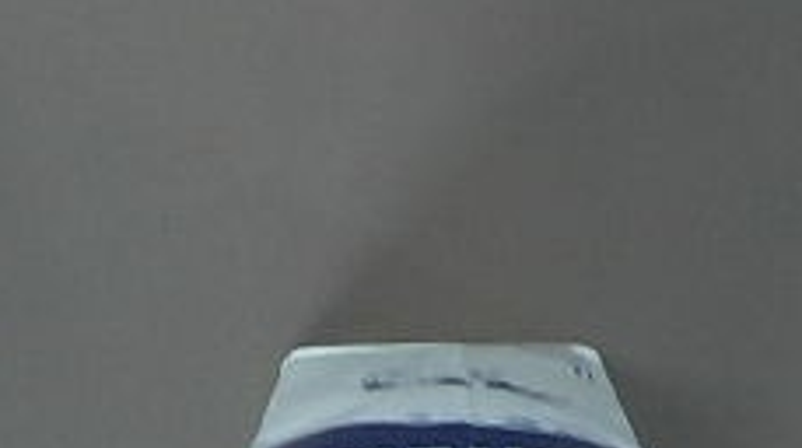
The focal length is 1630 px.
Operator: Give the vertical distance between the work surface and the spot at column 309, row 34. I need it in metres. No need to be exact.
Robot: 0.00
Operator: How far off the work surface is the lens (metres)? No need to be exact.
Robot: 0.39
